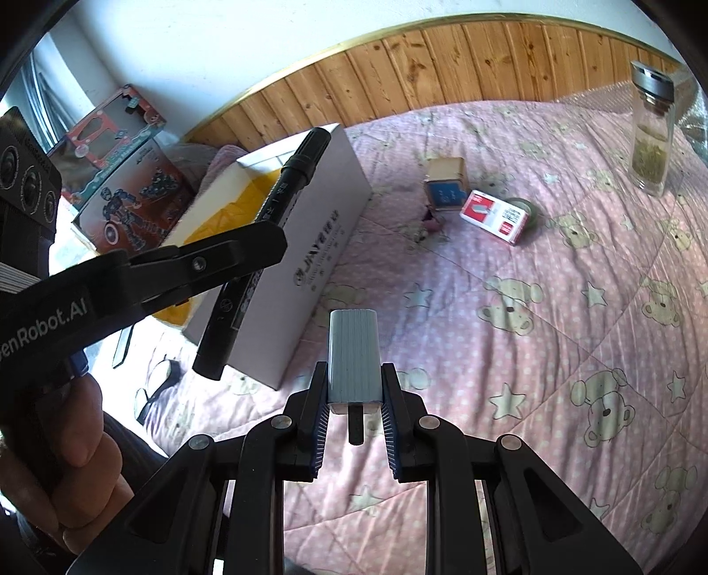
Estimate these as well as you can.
**Question:** distance camera the marker @ <276, 203>
Answer in centimetres. Leave out the unit.
**Answer:** 11.2

**Question:** Determine the additional camera distance of the point at <460, 127> over the point at <496, 306>. Answer in centimetres. Leave out the unit.
**Answer:** 19.5

**Question:** How far off is the small grey ribbed plug-like block @ <354, 354> from whoever took this picture? Answer in centimetres. Leave out the unit.
**Answer:** 10.8

**Question:** Along the viewing direction, how far away is the point at <410, 162>? Answer in centimetres. Leave out the unit.
**Answer:** 39.4

**Question:** How far does the marker @ <276, 203> sit from the point at <460, 127>? Answer in centimetres. Leave out the unit.
**Answer:** 47.0

**Question:** Which is the more faraway one, the point at <292, 309> or the point at <195, 143>?
**Answer:** point at <195, 143>

